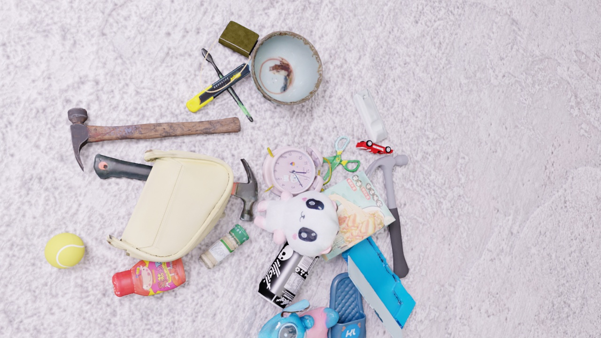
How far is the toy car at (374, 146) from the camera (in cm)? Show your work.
Opposite edges: (358, 142), (391, 152)
Actual size across the view ~ 8.6 cm
Size in the image = sqrt((391 - 358)**2 + (152 - 142)**2) = 34 px
Focal length ~ 430 px
Distance = focal length * actual size / size in the image = 430 * 8.6 / 34 = 108.8 cm
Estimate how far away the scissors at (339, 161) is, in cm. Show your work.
Opposite edges: (323, 177), (360, 161)
Actual size across the view ~ 9.7 cm
Size in the image = sqrt((360 - 323)**2 + (177 - 161)**2) = 40 px
Distance = focal length * actual size / size in the image = 430 * 9.7 / 40 = 104.3 cm
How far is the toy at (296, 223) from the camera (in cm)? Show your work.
Opposite edges: (254, 223), (339, 223)
Actual size across the view ~ 17.8 cm
Size in the image = 339 - 254 = 85 px
Distance = focal length * actual size / size in the image = 430 * 17.8 / 85 = 90.0 cm
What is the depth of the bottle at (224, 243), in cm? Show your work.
Opposite edges: (204, 264), (244, 229)
Actual size across the view ~ 11.4 cm
Size in the image = sqrt((244 - 204)**2 + (264 - 229)**2) = 53 px
Distance = focal length * actual size / size in the image = 430 * 11.4 / 53 = 92.5 cm
